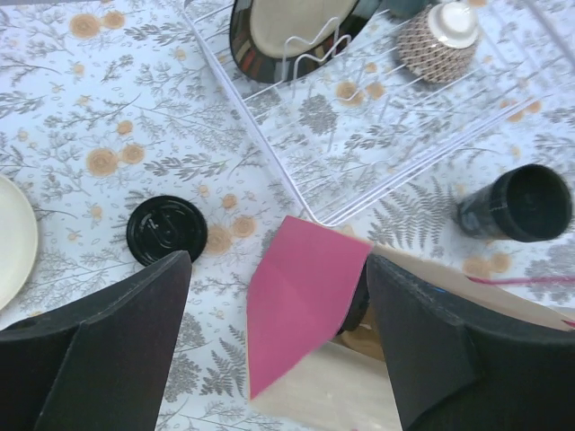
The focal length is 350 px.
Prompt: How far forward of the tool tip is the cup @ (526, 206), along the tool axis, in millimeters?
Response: About 221 millimeters along the axis.

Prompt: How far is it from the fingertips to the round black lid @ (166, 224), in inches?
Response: Roughly 12.0 inches.

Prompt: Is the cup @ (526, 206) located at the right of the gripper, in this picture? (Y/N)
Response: Y.

